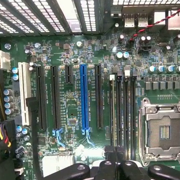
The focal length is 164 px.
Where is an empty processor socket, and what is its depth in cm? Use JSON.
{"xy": [166, 131], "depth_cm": 24.1}
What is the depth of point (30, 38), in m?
0.229
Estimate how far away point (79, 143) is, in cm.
24.2
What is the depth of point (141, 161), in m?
0.246
